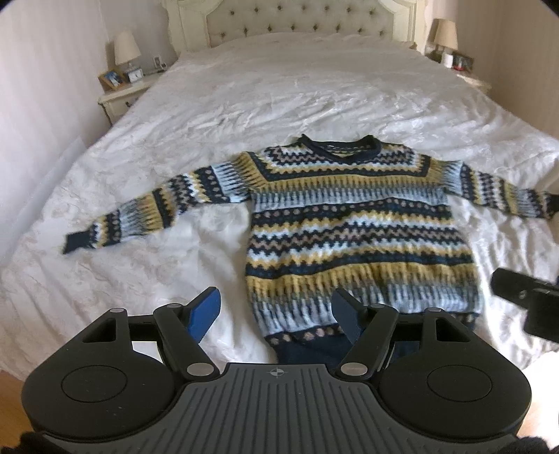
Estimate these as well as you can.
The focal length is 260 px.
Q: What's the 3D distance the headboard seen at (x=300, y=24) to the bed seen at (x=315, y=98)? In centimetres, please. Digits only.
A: 107.6
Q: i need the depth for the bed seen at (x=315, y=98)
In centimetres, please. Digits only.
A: 77.5
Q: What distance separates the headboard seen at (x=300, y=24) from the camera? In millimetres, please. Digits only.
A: 1306
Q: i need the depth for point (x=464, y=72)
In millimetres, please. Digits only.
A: 1287
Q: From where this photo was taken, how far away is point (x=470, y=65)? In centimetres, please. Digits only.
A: 130.6
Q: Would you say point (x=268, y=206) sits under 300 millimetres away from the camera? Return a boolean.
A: False
